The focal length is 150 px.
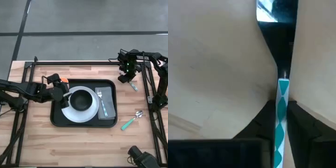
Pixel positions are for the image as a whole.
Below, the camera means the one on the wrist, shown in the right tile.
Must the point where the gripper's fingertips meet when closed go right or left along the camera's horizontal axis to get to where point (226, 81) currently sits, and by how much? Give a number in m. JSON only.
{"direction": "left", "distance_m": 0.038}

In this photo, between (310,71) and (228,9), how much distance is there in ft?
0.170

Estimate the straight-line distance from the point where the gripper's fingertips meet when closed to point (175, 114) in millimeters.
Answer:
81

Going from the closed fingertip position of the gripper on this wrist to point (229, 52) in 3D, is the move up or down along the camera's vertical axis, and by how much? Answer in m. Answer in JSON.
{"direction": "up", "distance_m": 0.035}

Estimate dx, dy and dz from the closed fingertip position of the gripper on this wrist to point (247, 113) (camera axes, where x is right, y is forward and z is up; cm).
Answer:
(-2.6, 0.4, -0.4)

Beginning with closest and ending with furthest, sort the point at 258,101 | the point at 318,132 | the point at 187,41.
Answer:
the point at 318,132, the point at 187,41, the point at 258,101

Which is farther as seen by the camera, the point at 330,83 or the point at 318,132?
the point at 330,83

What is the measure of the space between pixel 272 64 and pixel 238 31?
0.025 m

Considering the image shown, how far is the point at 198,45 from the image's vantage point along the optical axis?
8.2cm

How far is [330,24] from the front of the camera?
65 mm

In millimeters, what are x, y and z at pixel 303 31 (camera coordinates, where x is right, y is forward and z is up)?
(24, 69, 25)

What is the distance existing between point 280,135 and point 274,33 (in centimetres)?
7.0

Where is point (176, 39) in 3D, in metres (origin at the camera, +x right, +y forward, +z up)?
(-0.038, 0.081, 0.023)

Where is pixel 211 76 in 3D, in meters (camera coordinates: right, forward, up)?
(-0.024, 0.094, 0.004)

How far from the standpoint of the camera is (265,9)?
0.067m

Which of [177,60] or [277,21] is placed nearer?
[277,21]

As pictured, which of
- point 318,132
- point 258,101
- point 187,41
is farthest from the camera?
point 258,101

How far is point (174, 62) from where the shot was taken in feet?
0.297

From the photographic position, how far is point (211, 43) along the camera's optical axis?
0.263ft

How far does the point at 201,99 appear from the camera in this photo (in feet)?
0.352

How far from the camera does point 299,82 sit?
0.088m

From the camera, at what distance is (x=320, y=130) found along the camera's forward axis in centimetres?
6.2

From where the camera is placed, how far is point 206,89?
0.330 feet

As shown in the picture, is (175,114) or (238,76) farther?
(175,114)

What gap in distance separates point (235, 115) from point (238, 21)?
0.068 meters

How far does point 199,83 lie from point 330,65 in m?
0.078
